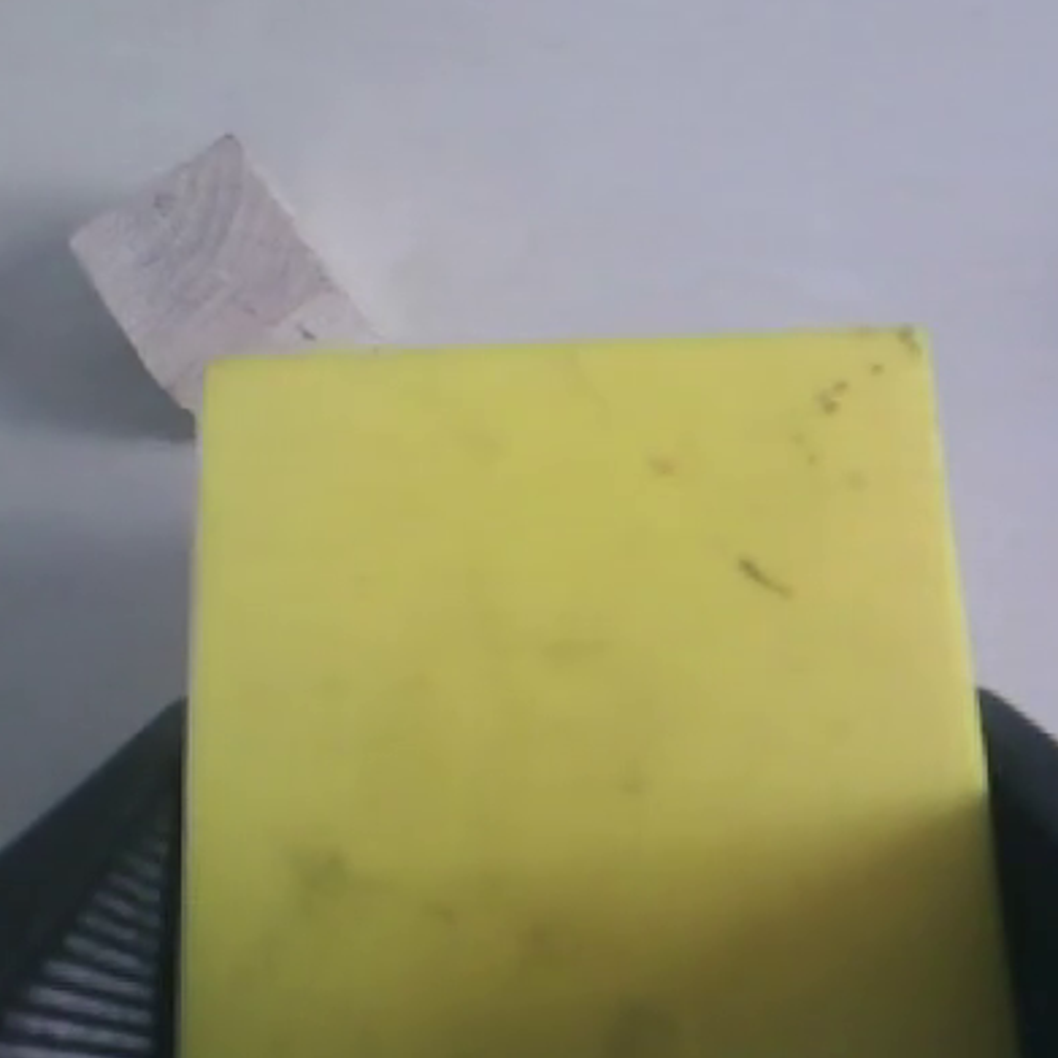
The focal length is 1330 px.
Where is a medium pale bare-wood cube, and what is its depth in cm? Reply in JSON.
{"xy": [207, 271], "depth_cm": 25.4}
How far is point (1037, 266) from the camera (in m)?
0.281
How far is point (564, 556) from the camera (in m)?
0.099
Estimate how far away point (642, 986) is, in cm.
7.3
